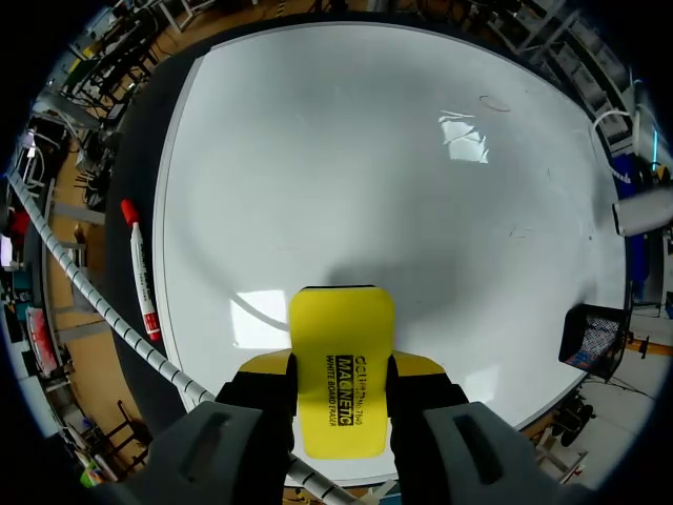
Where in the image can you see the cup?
(591, 339)

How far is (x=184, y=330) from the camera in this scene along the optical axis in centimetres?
15.5

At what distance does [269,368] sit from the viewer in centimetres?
8.0

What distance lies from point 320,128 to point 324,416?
203mm

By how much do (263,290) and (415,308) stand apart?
117 mm

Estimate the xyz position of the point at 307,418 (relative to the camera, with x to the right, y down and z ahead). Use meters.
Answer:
(-0.017, 0.081, 0.089)

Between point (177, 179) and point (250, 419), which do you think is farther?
point (177, 179)

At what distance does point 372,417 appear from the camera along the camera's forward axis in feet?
0.294

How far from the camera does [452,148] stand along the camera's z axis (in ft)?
0.551

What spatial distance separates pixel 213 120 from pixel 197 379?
0.254 metres

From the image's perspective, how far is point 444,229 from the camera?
0.164 m

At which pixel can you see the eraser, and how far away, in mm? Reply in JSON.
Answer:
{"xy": [339, 359], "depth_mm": 93}

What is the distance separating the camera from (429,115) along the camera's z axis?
169 millimetres

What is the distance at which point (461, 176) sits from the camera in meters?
0.167

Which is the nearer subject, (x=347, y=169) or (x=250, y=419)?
(x=250, y=419)

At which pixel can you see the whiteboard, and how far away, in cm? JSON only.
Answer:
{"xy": [368, 169], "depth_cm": 16.5}

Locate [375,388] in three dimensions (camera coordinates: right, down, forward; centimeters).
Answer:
(1.6, 6.2, 9.1)

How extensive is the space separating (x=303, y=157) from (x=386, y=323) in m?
0.140

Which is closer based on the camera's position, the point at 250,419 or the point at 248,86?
the point at 250,419

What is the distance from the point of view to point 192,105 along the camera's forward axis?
6.47 inches
